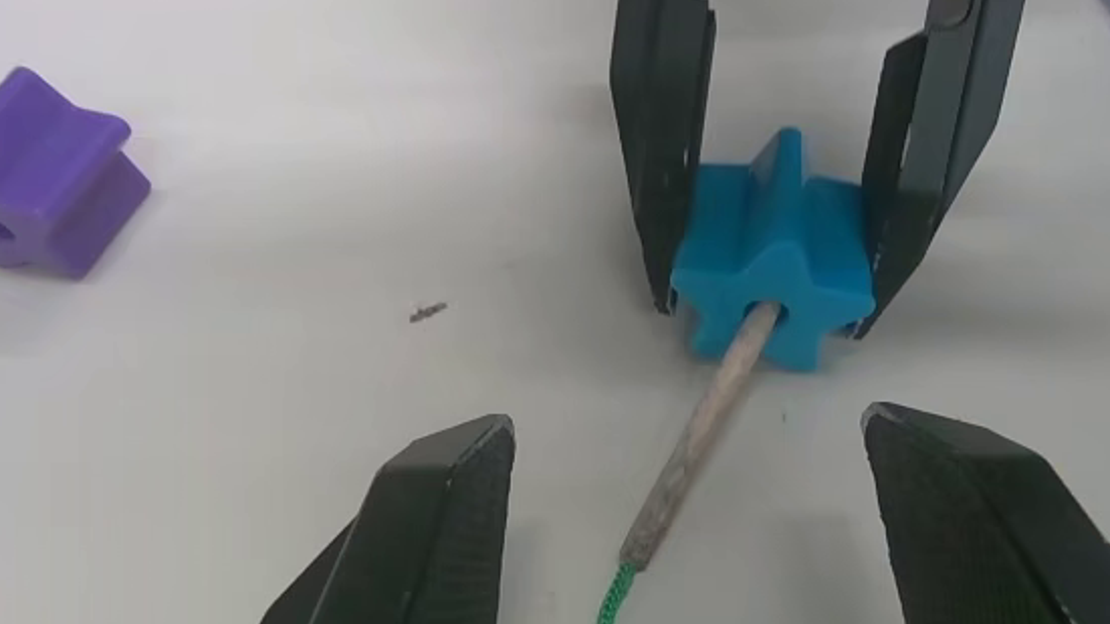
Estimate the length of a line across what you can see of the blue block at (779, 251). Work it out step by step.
Physical size ≈ 3.0 cm
Edges: (672, 266), (864, 240)
Size in the image = √((864 - 672)² + (266 - 240)²) = 194 px
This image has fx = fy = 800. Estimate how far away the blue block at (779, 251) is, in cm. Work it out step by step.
Distance from the camera = focal length × physical size / size in the image = 800 × 3.0 / 194 = 12.4 cm
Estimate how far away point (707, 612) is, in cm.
11.0
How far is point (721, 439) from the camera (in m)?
0.126
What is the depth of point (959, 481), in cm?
7.4
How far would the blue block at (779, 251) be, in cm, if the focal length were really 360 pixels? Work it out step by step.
Distance from the camera = focal length × physical size / size in the image = 360 × 3.0 / 194 = 5.6 cm
